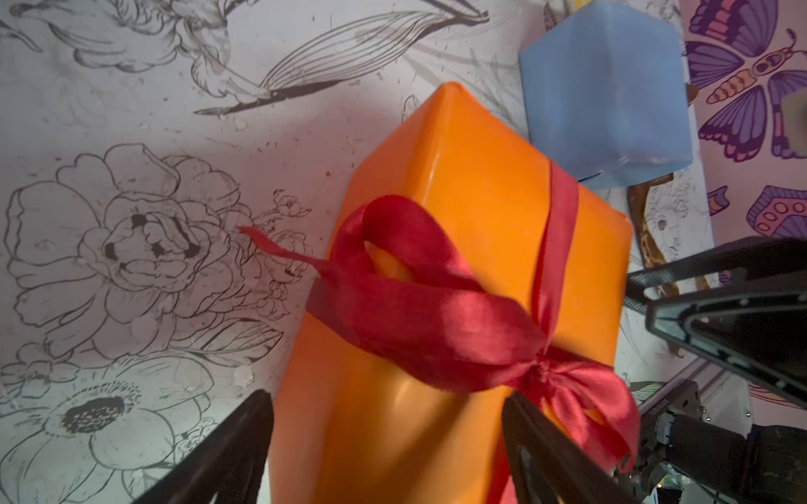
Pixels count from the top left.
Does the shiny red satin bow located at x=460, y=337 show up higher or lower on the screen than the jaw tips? The shiny red satin bow located at x=460, y=337 is higher in the picture.
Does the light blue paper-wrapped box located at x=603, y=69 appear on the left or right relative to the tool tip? Going by the photo, right.
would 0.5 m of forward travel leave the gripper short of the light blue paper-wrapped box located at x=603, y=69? no
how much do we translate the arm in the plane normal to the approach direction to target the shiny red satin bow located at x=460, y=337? Move the gripper 0.022 m to the right and 0.025 m up.
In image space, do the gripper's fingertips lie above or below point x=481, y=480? In the photo, the gripper's fingertips are above point x=481, y=480.
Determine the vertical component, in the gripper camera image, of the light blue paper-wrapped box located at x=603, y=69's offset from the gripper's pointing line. Approximately 0.106 m up.
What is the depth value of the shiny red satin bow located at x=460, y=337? Somewhere near 0.088 m.
